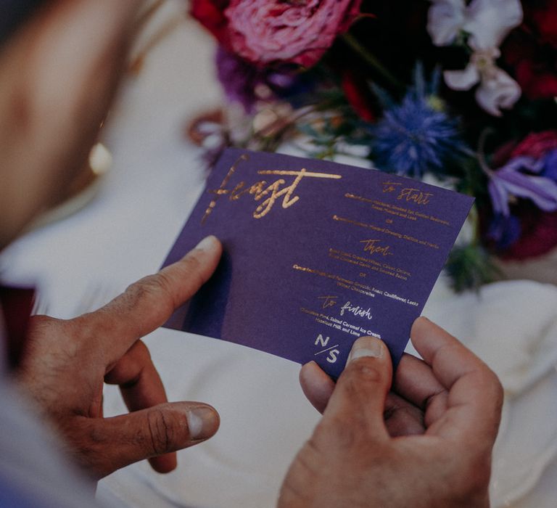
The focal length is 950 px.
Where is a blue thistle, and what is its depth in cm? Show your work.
Pixel: (416, 133)
Opposite edges: (406, 175), (434, 76)
Size in the image = √((434 - 406)² + (175 - 76)²) = 103 px
Actual size ≈ 6.5 cm
Depth = focal length · actual size / size in the image = 950 · 6.5 / 103 = 60.0 cm
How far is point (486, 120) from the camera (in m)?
0.64
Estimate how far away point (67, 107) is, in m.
0.50
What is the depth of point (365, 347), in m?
0.49
